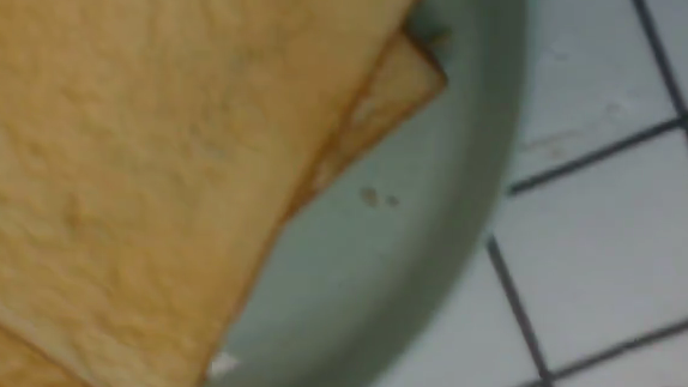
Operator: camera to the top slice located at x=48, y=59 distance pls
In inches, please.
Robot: 8.5in
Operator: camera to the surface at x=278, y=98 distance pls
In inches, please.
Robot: 8.6in
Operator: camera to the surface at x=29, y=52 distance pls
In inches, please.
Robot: 8.5in
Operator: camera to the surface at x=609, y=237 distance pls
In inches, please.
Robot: 9.4in
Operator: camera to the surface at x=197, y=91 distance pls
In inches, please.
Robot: 8.6in
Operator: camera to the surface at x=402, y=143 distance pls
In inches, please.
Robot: 9.3in
